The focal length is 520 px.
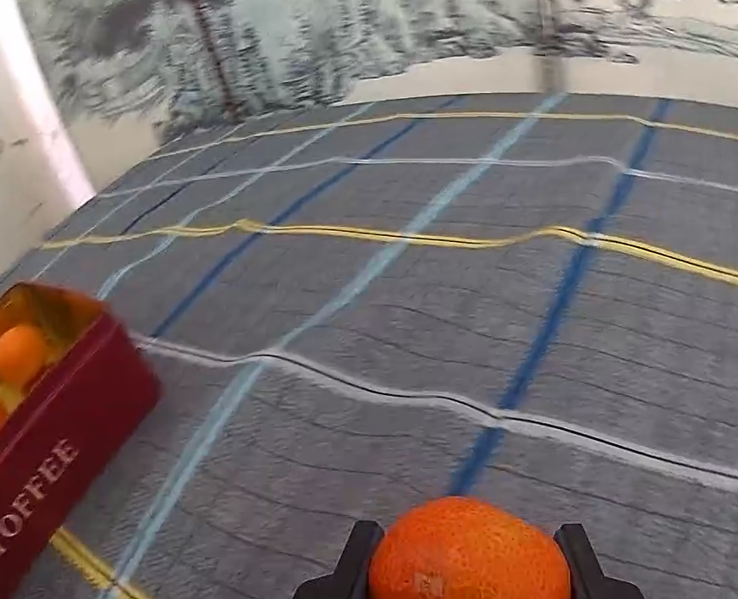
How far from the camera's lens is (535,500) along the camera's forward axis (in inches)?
5.44

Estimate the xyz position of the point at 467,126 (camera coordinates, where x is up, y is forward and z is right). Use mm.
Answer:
(151, 427, 78)

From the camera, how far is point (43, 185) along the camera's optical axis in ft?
3.429

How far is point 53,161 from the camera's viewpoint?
1.056 meters

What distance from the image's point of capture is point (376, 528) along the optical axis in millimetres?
105

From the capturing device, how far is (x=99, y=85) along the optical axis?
34.65 inches

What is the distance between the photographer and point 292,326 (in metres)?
0.244

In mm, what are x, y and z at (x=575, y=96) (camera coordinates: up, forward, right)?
(210, 460, 191)

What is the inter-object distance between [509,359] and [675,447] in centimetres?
7.0

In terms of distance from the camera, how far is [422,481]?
15.5 centimetres

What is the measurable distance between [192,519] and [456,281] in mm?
152

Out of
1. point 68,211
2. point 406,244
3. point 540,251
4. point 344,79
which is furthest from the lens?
point 68,211

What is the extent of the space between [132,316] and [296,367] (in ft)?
0.502

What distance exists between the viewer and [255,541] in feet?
0.505

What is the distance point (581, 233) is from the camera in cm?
24.7

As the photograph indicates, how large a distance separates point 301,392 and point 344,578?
11.6 cm

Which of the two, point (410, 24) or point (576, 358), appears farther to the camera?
point (410, 24)

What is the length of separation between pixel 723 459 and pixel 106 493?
9.29 inches

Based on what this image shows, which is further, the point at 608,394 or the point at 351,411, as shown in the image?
the point at 351,411

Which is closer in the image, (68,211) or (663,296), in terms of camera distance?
(663,296)

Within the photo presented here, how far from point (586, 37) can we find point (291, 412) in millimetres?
569

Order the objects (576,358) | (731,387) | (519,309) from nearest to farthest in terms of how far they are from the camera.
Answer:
(731,387), (576,358), (519,309)

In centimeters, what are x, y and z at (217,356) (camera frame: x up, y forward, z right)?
(-2.5, 24.3, -7.3)
